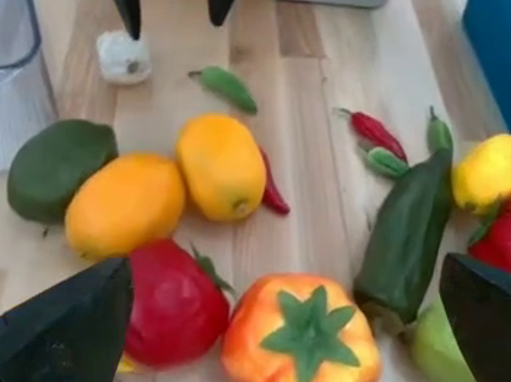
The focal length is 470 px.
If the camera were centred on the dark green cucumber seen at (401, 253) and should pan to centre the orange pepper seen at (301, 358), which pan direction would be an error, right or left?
Right.

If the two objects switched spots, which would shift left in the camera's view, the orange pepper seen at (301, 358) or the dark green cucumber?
The dark green cucumber.

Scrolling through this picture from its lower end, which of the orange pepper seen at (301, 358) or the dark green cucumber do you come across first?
The orange pepper.

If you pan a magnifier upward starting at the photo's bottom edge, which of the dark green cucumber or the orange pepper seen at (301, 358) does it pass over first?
The orange pepper.

